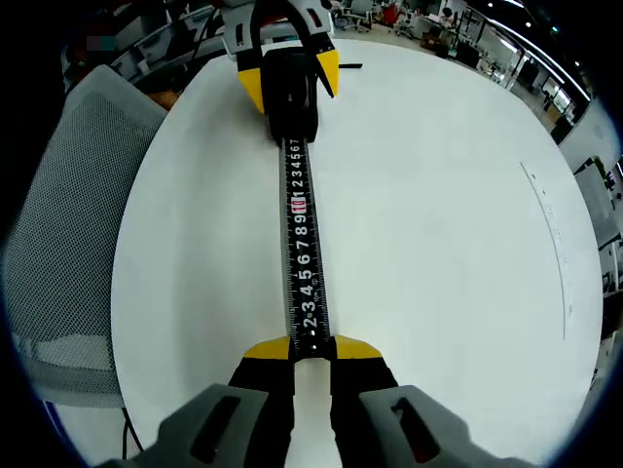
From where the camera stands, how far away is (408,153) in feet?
0.577

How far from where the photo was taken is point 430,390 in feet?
0.345

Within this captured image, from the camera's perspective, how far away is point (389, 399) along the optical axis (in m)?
0.050

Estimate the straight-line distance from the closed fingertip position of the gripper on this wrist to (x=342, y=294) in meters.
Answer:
0.031

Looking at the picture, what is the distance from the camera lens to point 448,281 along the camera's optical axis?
13.4cm

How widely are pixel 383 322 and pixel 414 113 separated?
0.244 m

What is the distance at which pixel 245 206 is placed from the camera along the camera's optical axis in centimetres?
15.8

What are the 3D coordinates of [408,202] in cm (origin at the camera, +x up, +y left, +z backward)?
(3.3, -7.8, -15.7)

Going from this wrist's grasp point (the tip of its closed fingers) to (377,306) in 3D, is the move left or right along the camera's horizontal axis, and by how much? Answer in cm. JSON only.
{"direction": "right", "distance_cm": 3.8}

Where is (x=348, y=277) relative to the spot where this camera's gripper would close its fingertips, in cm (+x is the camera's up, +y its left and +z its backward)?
(3.7, -1.9, -1.2)

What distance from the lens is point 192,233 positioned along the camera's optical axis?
0.150m

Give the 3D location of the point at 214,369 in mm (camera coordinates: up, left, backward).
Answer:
(-92, 72, -115)

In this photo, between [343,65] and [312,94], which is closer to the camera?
[312,94]

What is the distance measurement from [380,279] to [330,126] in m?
0.157

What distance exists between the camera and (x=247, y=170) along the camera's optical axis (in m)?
0.170

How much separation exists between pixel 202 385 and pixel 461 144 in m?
0.359

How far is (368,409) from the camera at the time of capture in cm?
4.7

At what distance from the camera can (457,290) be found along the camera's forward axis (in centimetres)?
13.1

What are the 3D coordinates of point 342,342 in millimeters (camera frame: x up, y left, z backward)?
(-52, -14, -96)

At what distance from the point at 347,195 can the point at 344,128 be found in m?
0.085

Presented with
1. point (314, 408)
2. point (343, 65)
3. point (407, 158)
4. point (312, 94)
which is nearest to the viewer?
point (314, 408)

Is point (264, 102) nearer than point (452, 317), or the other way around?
point (452, 317)

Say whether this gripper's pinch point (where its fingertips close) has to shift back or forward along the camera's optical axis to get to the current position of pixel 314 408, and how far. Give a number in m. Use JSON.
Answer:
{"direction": "back", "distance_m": 0.019}

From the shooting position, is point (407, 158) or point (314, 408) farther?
point (407, 158)

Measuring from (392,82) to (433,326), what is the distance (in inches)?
13.04

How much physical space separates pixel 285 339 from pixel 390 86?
0.337 meters

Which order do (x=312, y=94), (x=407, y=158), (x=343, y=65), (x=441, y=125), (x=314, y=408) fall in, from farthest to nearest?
(x=343, y=65)
(x=441, y=125)
(x=407, y=158)
(x=312, y=94)
(x=314, y=408)
